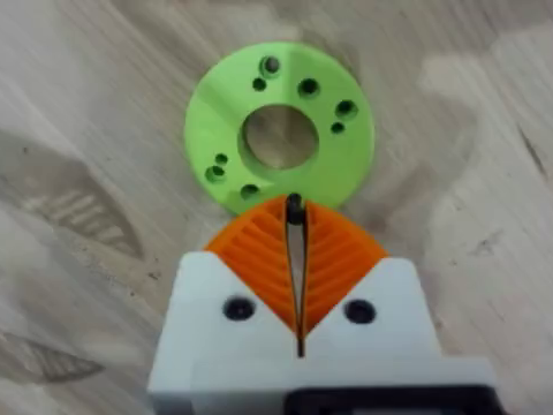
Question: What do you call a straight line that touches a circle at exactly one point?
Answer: It's called a tangent.

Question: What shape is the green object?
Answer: It's a round, flat ring with a large circular opening in the middle.

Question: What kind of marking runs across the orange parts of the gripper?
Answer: They have a series of slanted, parallel ridges.

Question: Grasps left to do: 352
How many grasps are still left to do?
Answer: 352 grasps

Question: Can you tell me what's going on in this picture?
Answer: A gripper with white and orange parts reaches in from the bottom of the view. Just beyond its tip, a bright green piece with holes in it lies on a pale, wood-like surface. Some shadows fall across the surface around it.

Question: Given the spot at pixel <243, 181> and the spot at pixel <20, 210>, return the one farther from the camera.
Answer: the spot at pixel <20, 210>

